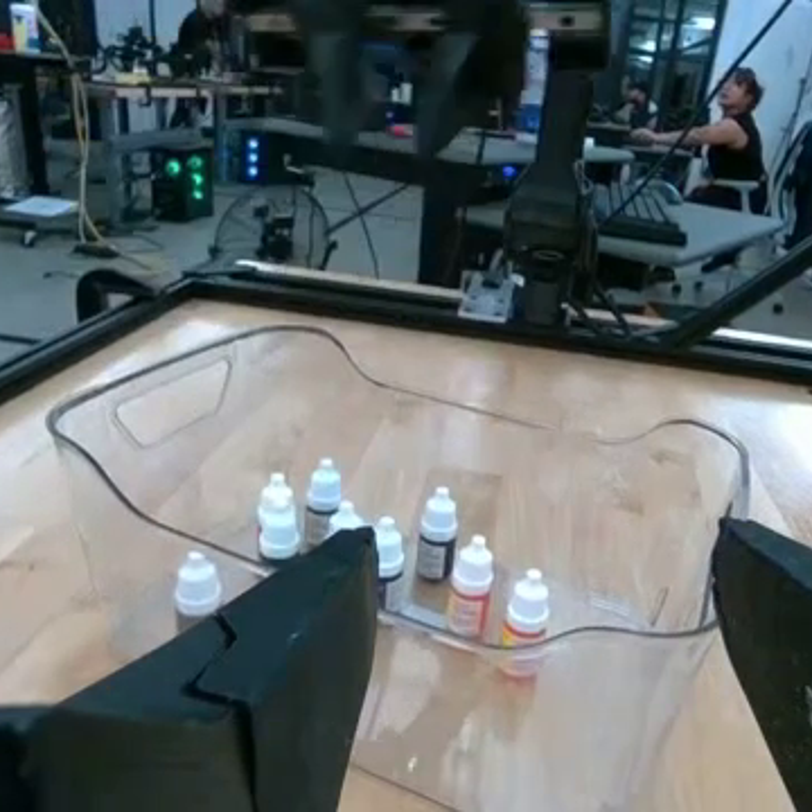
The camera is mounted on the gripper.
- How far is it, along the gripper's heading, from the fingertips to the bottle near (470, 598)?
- roughly 7.5 inches
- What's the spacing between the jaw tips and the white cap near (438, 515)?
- roughly 10.4 inches
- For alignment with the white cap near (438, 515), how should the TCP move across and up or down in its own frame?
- left: 1.1 inches / down: 4.7 inches
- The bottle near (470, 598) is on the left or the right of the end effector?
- left
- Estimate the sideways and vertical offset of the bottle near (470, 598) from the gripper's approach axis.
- left: 0.5 inches / down: 5.5 inches
